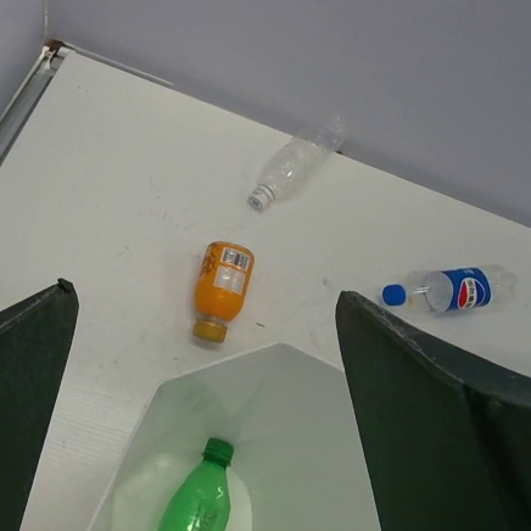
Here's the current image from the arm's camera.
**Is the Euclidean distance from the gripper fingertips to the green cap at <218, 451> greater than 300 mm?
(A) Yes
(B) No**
(A) Yes

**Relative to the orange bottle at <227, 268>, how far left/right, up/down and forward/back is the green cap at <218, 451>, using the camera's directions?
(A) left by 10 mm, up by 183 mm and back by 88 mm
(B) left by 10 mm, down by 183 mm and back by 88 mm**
(B) left by 10 mm, down by 183 mm and back by 88 mm

